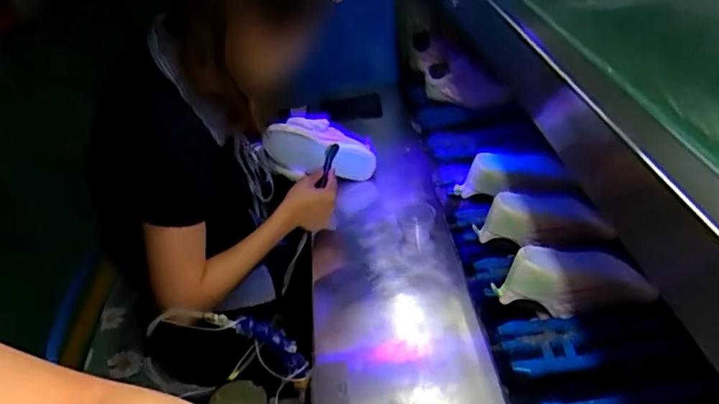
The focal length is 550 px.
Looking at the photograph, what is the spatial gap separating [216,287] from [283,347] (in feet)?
0.564

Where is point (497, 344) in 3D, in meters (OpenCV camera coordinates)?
(0.183, 0.190, 0.735)

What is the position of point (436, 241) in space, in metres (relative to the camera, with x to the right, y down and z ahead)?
(0.121, 0.062, 0.861)

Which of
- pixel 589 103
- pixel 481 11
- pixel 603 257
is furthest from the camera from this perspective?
pixel 481 11

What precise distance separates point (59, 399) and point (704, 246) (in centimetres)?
80.1

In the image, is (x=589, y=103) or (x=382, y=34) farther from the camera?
(x=382, y=34)

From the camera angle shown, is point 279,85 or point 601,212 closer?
point 279,85

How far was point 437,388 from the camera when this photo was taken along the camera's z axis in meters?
0.682

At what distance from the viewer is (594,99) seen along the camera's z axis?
875mm

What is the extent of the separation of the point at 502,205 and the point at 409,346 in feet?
0.832

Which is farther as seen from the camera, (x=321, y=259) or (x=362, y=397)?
(x=321, y=259)

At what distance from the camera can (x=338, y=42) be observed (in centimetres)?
108.0

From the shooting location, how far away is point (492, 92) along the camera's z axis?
1215 millimetres

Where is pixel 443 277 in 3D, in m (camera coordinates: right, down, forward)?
(0.127, 0.114, 0.830)

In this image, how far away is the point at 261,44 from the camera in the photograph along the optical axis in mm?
715

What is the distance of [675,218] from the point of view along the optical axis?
0.780 metres

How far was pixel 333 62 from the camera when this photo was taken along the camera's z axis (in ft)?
3.636

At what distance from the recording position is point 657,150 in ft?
2.787

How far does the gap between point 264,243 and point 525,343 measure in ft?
1.288

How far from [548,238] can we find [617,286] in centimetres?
13.7

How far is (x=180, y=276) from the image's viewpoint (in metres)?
0.763

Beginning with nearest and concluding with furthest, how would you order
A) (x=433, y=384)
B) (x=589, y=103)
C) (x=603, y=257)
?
(x=433, y=384) < (x=603, y=257) < (x=589, y=103)

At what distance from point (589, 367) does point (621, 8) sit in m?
0.442
